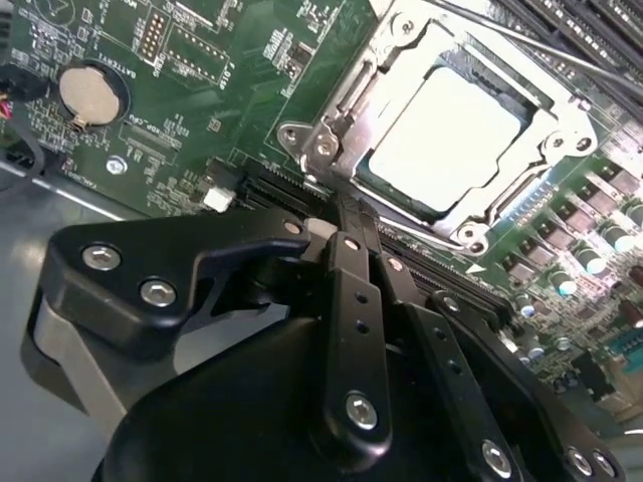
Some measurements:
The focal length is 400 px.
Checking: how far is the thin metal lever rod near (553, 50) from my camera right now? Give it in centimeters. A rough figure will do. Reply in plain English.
From the lens, the thin metal lever rod near (553, 50) is about 13 cm away.
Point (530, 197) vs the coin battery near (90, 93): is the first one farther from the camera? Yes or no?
yes
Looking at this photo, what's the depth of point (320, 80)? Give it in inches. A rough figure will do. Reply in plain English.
The distance between the lens and point (320, 80) is 5 in.
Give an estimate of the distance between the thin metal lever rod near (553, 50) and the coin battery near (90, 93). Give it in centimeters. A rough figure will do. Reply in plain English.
Measured point to point, the thin metal lever rod near (553, 50) and the coin battery near (90, 93) are 15 cm apart.
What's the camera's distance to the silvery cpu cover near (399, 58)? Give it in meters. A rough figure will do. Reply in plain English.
From the lens, the silvery cpu cover near (399, 58) is about 0.13 m away.
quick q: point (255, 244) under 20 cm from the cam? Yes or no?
yes
